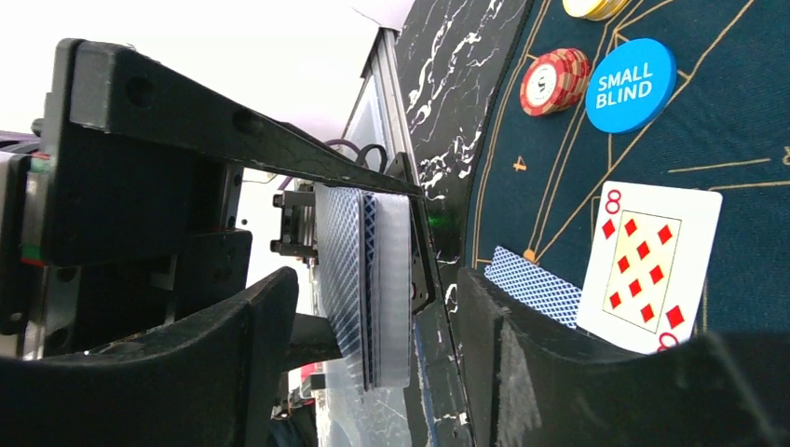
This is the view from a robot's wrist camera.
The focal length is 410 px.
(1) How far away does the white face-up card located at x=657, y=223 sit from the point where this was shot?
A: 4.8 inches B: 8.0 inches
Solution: B
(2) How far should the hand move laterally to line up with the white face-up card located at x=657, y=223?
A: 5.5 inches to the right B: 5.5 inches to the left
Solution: A
